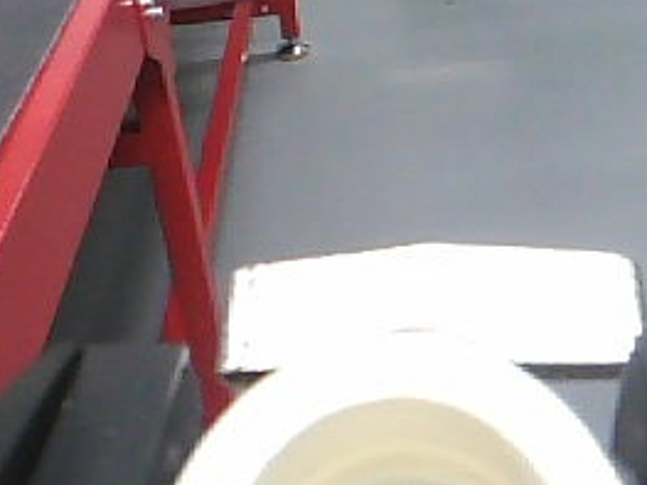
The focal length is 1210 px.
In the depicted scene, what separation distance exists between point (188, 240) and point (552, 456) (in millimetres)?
1250

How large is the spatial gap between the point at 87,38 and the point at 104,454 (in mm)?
935

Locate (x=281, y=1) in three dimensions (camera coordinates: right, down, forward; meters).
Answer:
(-0.092, -0.520, 2.582)

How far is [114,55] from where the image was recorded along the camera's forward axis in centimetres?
105.3

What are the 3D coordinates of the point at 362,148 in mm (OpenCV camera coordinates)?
(75, -176, 2290)

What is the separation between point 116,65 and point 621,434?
0.980 meters

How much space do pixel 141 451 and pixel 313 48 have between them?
261.8 centimetres

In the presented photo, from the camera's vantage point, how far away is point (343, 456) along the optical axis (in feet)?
0.366

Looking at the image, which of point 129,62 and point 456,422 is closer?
point 456,422

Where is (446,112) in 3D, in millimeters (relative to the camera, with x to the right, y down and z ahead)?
(243, -255, 2363)

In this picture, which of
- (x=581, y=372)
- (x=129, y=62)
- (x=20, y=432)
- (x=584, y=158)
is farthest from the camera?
(x=584, y=158)

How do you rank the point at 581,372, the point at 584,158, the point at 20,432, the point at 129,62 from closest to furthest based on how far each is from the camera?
the point at 20,432, the point at 581,372, the point at 129,62, the point at 584,158

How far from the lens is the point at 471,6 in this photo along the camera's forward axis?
2757 millimetres

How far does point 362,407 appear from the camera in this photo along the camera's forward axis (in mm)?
112

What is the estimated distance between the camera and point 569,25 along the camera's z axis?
2.605m

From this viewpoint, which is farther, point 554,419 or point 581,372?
point 581,372

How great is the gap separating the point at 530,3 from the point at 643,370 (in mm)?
2716

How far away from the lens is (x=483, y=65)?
250.2 centimetres

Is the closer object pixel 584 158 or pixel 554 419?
pixel 554 419

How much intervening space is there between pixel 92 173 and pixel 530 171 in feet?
4.329

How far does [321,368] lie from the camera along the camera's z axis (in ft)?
0.374

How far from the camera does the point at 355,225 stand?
2.085 metres

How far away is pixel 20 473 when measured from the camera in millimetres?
100
